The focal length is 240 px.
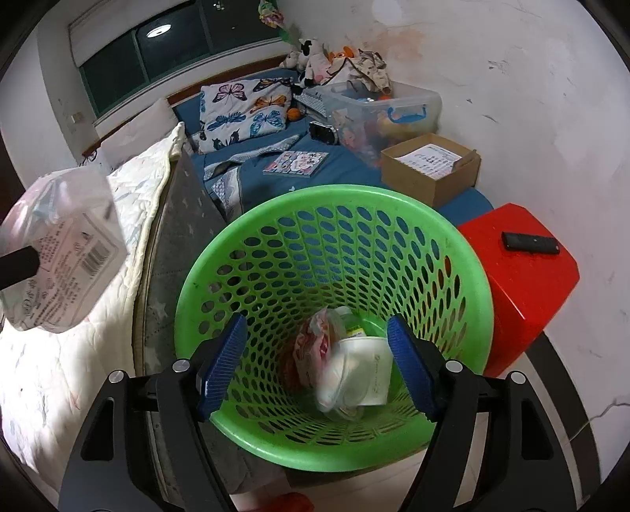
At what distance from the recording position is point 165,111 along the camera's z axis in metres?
1.098

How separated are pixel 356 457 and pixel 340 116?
3.021ft

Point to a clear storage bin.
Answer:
[374, 110]

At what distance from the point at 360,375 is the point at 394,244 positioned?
0.157 metres

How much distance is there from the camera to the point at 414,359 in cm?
8.1

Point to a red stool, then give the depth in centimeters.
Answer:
(523, 267), 33.3 centimeters

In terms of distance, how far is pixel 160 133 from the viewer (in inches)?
44.90

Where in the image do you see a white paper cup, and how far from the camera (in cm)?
(363, 370), 25.5 cm

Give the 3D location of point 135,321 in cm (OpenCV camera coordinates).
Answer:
(-15.1, 5.6, 15.4)

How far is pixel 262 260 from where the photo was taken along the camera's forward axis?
11.20 inches

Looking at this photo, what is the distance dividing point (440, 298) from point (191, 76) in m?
2.420

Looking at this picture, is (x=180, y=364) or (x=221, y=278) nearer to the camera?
(x=180, y=364)

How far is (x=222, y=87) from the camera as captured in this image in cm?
115.3

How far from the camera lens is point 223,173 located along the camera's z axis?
99.2 cm

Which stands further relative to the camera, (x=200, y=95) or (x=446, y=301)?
(x=200, y=95)

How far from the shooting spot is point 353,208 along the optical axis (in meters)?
0.269

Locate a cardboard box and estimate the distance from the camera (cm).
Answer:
[433,165], 63.2 cm

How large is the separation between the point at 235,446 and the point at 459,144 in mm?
910

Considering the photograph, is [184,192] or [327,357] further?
[184,192]

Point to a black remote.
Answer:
[529, 242]

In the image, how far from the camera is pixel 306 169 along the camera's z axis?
0.818 metres

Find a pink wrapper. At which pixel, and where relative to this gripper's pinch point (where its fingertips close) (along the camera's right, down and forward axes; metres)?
(311, 351), offset (-0.008, 0.086, 0.160)

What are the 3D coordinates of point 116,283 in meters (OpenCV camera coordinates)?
(-0.200, 0.029, 0.179)
